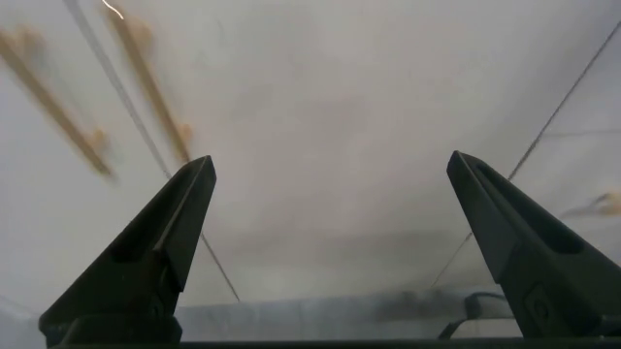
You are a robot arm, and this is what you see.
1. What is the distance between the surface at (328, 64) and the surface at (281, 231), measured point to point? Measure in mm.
Approximately 282 millimetres.
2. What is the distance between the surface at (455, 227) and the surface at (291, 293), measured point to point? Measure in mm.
Approximately 388 millimetres.
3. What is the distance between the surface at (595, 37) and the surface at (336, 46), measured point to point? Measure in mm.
Approximately 204 millimetres.
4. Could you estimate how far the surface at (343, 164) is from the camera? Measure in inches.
13.9 inches from the camera.
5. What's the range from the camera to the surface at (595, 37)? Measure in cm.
It's 24.7 centimetres away.
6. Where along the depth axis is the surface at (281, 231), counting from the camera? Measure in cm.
Its depth is about 47.0 centimetres.
